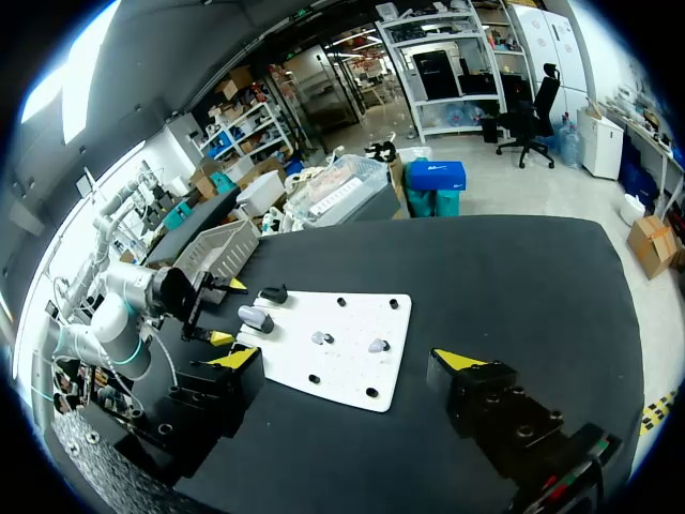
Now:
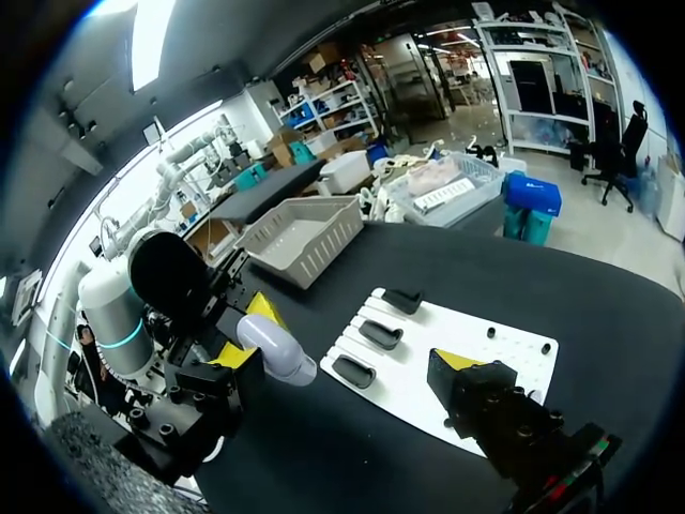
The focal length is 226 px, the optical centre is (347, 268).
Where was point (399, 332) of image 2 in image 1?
[268, 318]
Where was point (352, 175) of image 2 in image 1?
[267, 196]
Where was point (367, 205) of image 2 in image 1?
[276, 222]
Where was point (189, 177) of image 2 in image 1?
[123, 225]
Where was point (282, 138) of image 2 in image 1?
[203, 171]
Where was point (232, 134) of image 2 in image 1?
[154, 178]
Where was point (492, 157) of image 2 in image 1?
[390, 151]
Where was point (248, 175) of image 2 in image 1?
[175, 214]
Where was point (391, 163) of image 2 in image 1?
[296, 178]
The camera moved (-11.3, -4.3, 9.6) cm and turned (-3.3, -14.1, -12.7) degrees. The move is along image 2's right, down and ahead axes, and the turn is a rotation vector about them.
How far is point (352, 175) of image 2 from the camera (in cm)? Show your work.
Match in image 1: (267, 196)
Lens distortion: too large to triangulate
Depth by eye ≈ 168.9 cm
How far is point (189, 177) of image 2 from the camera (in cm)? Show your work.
Match in image 1: (123, 225)
Lens distortion: too large to triangulate
Depth by eye ≈ 228.0 cm
